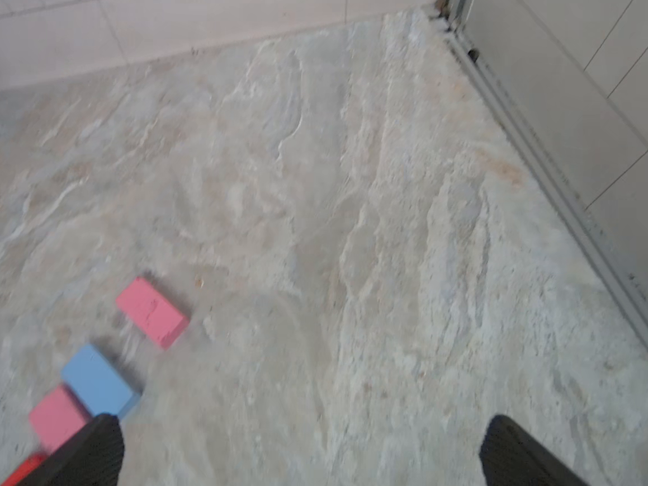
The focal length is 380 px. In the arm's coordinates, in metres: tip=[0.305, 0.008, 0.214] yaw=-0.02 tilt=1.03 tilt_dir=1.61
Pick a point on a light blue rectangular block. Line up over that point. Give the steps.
Light blue rectangular block: pixel (92, 378)
Going straight down, the gripper lands at: (325, 454)
Gap right in the image ~ -0.178 m
Gap up in the image ~ 0.044 m
Image right, in the arm's axes = (cos(yaw), sin(yaw)) = (cos(-0.02), sin(-0.02)) = (1.000, -0.020)
Image up, in the arm's axes = (-sin(yaw), cos(yaw)) = (0.020, 1.000)
Move = gap right * image right + gap up * image up = -0.178 * (1.000, -0.020) + 0.044 * (0.020, 1.000) = (-0.177, 0.048) m
Target = tip + move = (0.305, 0.008) + (-0.177, 0.048) = (0.128, 0.056) m
Distance to move = sqrt((-0.177)**2 + 0.048**2) = 0.183 m
Already lined up (within 0.02 m)? 0.183 >= 0.02, so no
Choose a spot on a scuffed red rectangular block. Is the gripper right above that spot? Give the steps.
Scuffed red rectangular block: pixel (163, 322)
Going straight down, the gripper lands at: (325, 454)
Gap right in the image ~ -0.129 m
Gap up in the image ~ 0.083 m
Image right, in the arm's axes = (cos(yaw), sin(yaw)) = (cos(-0.02), sin(-0.02)) = (1.000, -0.020)
Image up, in the arm's axes = (-sin(yaw), cos(yaw)) = (0.020, 1.000)
Move = gap right * image right + gap up * image up = -0.129 * (1.000, -0.020) + 0.083 * (0.020, 1.000) = (-0.127, 0.086) m
Target = tip + move = (0.305, 0.008) + (-0.127, 0.086) = (0.178, 0.094) m
Distance to move = sqrt((-0.127)**2 + 0.086**2) = 0.153 m
Lined up (within 0.02 m)? 0.153 >= 0.02, so no
